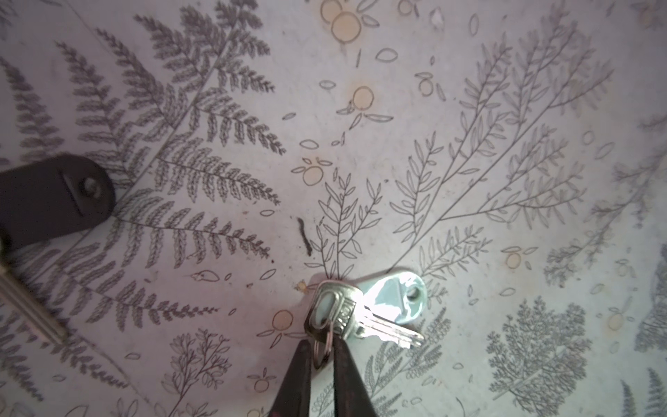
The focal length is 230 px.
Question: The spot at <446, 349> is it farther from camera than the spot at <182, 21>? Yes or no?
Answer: Yes.

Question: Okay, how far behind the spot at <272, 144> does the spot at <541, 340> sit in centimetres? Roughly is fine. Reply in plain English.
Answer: by 3 cm

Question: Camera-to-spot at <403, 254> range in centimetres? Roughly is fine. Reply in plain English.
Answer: Looks like 10 cm.

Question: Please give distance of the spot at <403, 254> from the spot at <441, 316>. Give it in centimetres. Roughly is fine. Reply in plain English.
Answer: Somewhere around 3 cm.

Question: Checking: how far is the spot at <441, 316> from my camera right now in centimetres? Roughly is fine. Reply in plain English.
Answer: The spot at <441, 316> sits about 11 cm away.

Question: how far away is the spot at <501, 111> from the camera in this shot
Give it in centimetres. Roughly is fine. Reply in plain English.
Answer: Its depth is about 10 cm.

